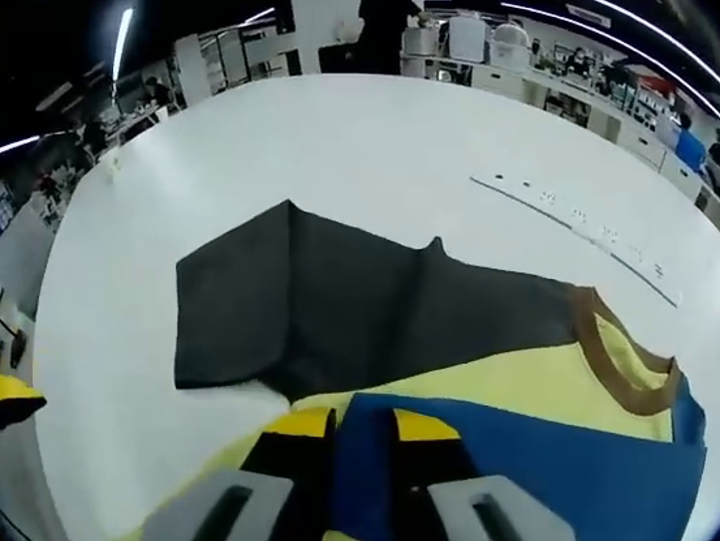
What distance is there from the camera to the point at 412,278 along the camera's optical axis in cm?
18.2

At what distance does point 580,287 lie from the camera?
164mm

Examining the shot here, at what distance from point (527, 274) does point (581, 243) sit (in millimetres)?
100

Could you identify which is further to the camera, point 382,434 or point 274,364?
point 274,364

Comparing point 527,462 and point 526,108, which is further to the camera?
point 526,108

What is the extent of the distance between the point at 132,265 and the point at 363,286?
10.27 inches

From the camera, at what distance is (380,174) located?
291mm

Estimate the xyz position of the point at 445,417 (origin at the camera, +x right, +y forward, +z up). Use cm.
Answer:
(4.4, 12.0, -7.4)

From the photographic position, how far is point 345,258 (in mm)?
200

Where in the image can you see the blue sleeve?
(564, 481)

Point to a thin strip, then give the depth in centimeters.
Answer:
(577, 236), 21.1 centimeters

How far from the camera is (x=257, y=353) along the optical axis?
15.1 centimetres

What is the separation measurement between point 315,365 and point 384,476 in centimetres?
7.1

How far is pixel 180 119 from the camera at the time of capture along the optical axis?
857 millimetres

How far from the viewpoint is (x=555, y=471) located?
88 mm

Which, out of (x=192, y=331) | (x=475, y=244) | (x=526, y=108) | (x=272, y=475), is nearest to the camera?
(x=272, y=475)

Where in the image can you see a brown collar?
(616,364)

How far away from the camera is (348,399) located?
0.432ft

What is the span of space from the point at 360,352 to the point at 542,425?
11.5cm

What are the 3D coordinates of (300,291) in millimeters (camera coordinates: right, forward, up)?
(-40, 181, -14)
